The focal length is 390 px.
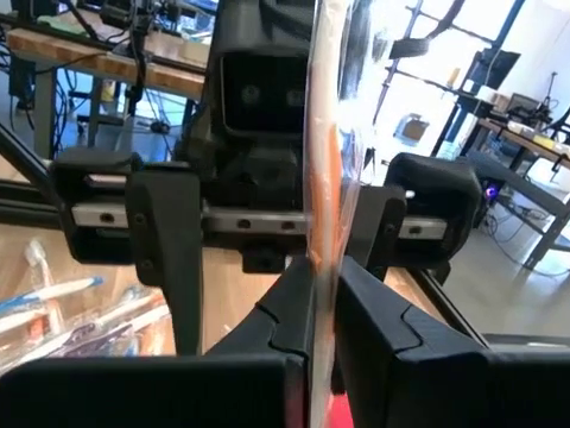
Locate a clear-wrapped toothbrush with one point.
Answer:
(324, 142)

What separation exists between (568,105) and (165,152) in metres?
3.690

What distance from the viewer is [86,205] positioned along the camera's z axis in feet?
0.549

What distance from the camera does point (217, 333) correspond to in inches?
16.25

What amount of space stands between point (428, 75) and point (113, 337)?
13.669ft

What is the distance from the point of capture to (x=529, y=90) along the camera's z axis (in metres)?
3.667

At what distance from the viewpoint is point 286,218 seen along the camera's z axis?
175 mm

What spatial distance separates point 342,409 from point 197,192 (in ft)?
0.967

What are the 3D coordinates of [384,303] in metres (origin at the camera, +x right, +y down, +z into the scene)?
(0.019, 0.017, 0.075)

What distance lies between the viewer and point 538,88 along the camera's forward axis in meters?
3.639

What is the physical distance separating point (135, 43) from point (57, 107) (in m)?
0.375

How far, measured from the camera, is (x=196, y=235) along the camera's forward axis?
142 mm

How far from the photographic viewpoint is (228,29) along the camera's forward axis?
15.0cm

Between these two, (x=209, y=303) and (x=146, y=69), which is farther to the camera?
(x=146, y=69)

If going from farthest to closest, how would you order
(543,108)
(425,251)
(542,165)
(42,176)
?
1. (543,108)
2. (542,165)
3. (42,176)
4. (425,251)

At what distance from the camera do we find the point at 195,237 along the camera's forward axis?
0.141 m

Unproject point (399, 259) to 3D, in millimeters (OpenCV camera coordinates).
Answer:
(58, 23, 194)

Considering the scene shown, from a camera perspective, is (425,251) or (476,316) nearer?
(425,251)
